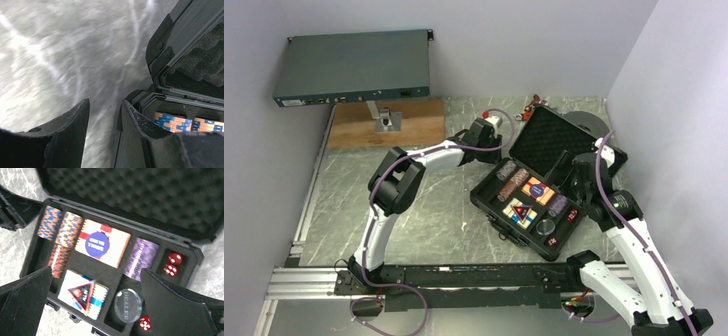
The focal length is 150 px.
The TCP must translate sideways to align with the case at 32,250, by 0.153 m left.
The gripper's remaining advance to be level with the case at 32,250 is 0.143 m.
